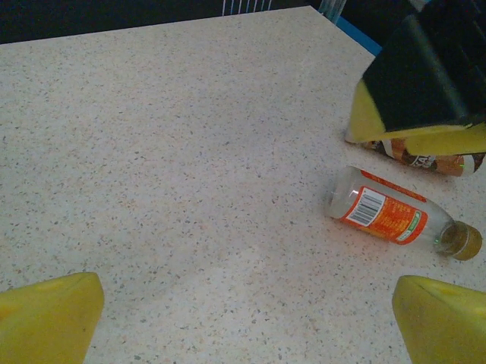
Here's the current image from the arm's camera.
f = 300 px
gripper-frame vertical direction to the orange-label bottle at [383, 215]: Down
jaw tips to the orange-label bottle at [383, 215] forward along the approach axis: 178 mm
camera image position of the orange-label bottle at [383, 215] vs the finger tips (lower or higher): Higher
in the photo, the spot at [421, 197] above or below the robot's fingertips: Above
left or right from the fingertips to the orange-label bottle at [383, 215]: Right
